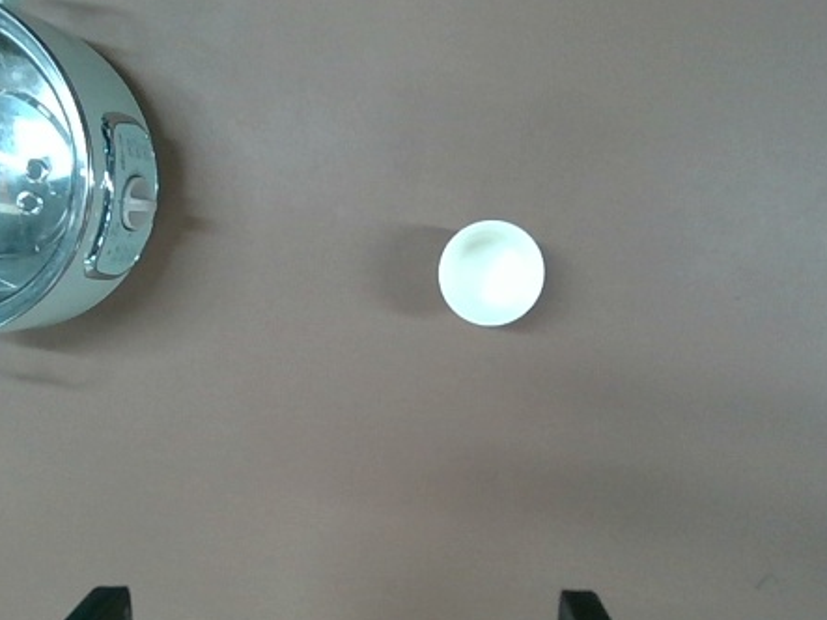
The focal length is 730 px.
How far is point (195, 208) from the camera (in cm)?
61.8
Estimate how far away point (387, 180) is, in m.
0.607
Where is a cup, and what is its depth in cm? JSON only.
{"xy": [490, 264], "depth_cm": 55.4}
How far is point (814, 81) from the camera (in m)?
0.579
